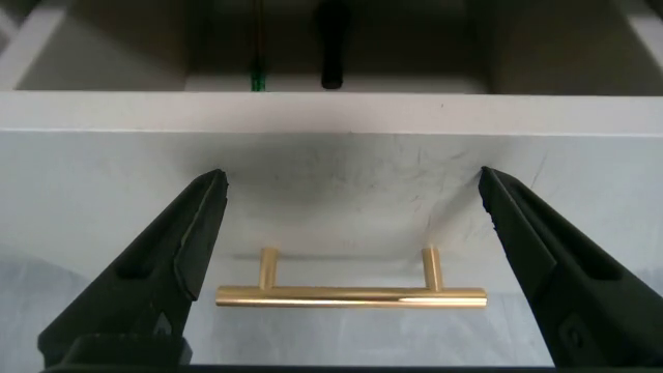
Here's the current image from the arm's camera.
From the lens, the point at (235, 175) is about 13.8 cm away.
